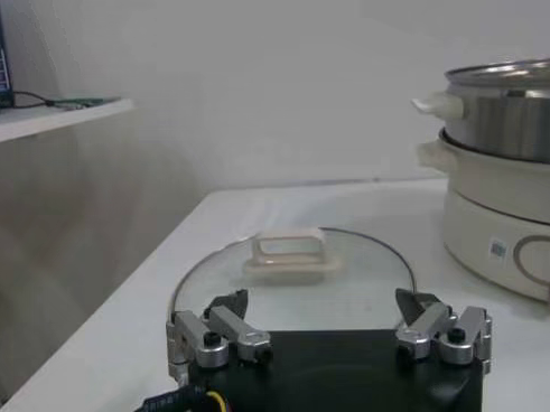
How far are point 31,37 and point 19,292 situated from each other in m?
0.656

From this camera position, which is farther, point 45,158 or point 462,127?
point 45,158

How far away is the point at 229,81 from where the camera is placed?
0.744 m

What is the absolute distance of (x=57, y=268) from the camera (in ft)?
3.212

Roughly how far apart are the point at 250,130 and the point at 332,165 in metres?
0.184

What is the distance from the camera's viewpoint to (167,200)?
0.862m

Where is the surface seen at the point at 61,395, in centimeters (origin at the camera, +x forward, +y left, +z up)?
(33.1, 18.6, -16.6)

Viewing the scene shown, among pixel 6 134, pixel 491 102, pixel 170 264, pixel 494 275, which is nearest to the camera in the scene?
pixel 491 102

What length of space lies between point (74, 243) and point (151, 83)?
17.83 inches

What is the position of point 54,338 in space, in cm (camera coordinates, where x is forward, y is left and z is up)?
(108.4, 62.6, -37.8)

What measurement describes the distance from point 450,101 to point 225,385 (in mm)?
362

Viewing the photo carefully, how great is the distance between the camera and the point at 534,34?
611 mm

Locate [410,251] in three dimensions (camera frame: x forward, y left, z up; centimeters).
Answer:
(48.1, -18.2, -6.1)

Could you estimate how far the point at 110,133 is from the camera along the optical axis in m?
0.826

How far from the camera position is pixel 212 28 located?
712 millimetres

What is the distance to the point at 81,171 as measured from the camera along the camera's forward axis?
0.869 m

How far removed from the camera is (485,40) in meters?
0.629

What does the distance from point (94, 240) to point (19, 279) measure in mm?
273

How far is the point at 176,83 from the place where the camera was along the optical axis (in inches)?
30.10

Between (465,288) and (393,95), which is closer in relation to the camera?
(465,288)

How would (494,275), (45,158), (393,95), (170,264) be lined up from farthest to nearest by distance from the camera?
1. (45,158)
2. (393,95)
3. (170,264)
4. (494,275)

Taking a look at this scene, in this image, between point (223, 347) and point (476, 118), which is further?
point (476, 118)

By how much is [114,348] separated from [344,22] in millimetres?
623
